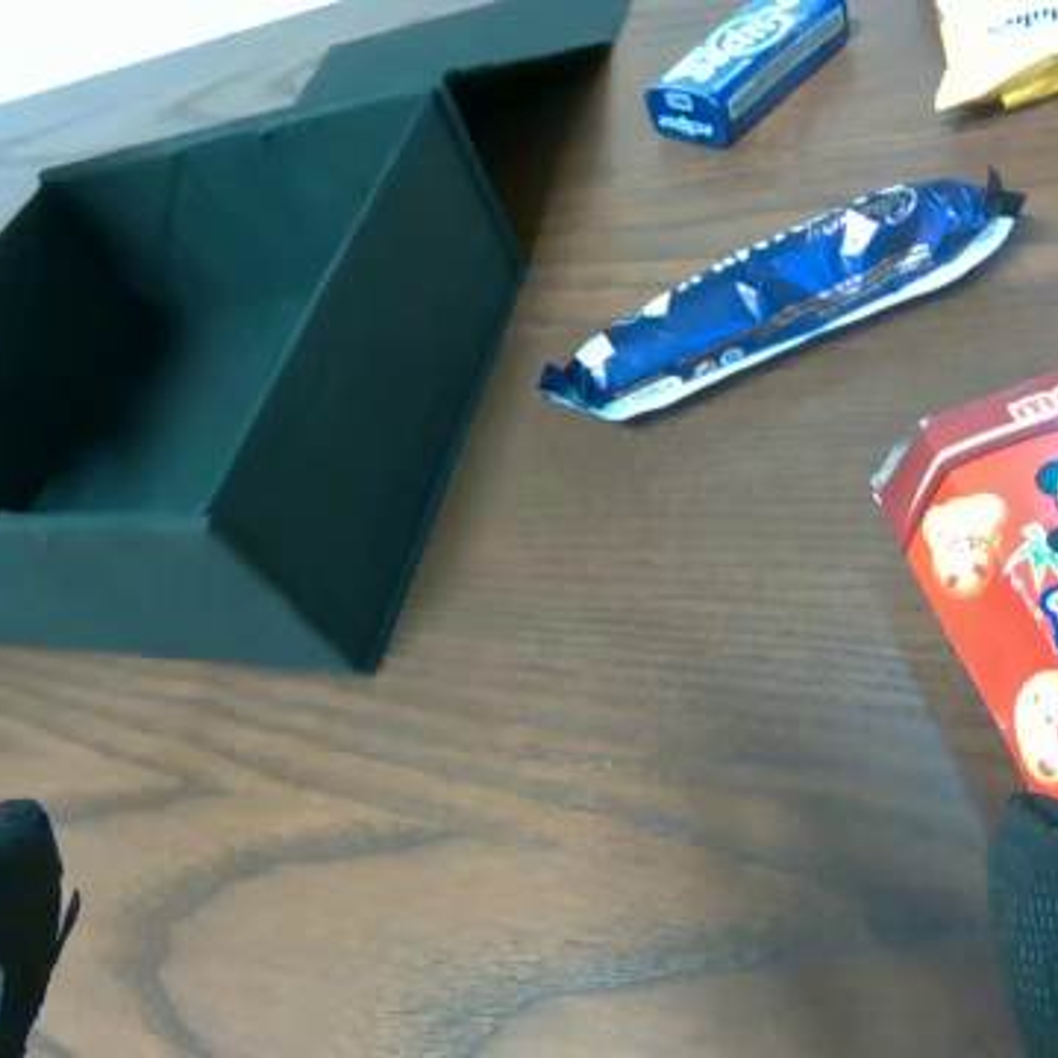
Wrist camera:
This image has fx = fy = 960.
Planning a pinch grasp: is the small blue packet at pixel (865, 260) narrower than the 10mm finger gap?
no
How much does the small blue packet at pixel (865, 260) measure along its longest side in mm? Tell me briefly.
It's about 146mm long.
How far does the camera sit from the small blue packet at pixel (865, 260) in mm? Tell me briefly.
Around 276mm.
